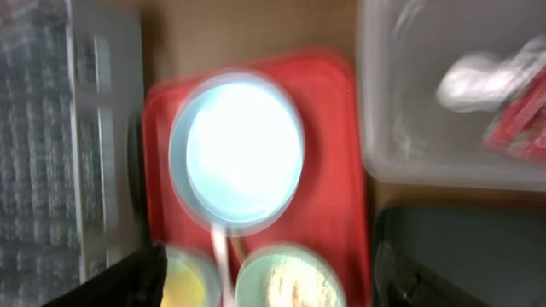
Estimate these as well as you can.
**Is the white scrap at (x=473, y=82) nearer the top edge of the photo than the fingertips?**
Yes

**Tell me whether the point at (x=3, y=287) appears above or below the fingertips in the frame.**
Below

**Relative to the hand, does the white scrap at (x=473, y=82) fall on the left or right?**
Right

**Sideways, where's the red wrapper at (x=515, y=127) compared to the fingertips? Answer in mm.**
Right: 209 mm

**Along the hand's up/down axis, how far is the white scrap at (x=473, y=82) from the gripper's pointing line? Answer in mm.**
Up: 29 mm

